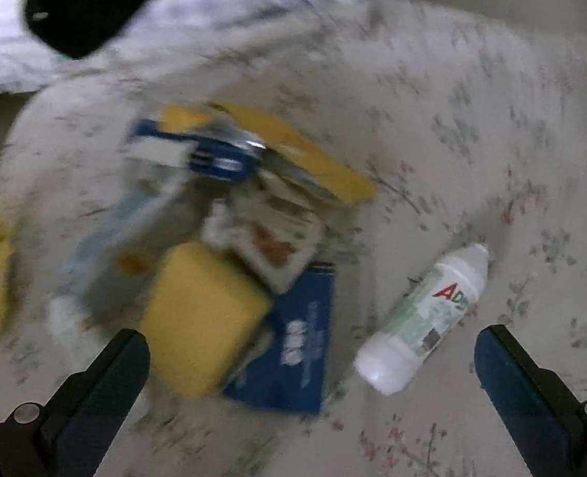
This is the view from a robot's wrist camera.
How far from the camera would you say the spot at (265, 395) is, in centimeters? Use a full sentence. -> The camera is separated from the spot at (265, 395) by 19.1 cm.
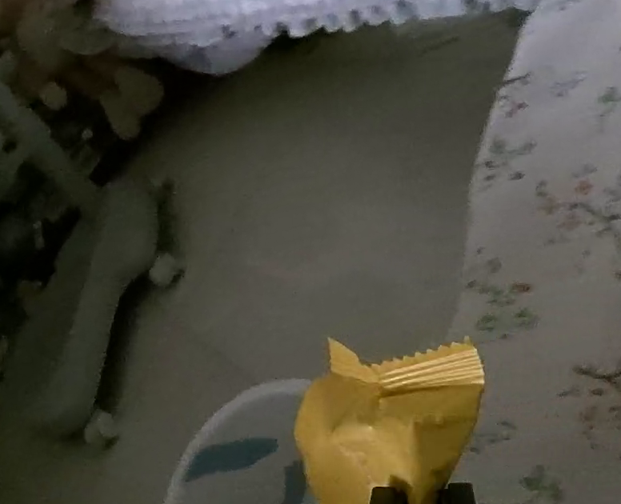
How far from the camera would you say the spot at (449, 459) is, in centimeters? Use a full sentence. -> The camera is separated from the spot at (449, 459) by 10.3 cm.
